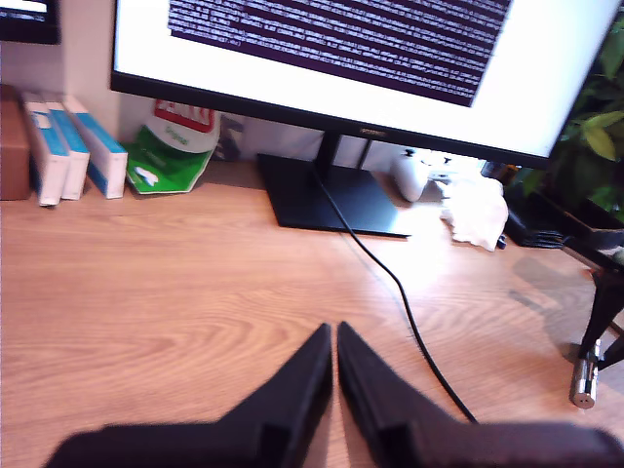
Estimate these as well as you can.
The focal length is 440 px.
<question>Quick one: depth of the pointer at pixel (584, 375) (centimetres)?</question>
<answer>42.1 centimetres.</answer>
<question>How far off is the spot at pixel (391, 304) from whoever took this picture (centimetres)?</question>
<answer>45.1 centimetres.</answer>
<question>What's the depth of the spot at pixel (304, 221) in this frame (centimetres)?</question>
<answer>52.5 centimetres.</answer>
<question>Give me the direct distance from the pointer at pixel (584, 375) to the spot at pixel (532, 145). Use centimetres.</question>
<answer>31.2 centimetres.</answer>
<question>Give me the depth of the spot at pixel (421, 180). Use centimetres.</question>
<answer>66.7 centimetres.</answer>
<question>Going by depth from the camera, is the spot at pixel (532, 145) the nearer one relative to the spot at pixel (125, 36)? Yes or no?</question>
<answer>No.</answer>
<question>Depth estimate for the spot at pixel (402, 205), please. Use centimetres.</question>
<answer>66.6 centimetres.</answer>
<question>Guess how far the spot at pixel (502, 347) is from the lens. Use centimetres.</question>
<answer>44.6 centimetres.</answer>
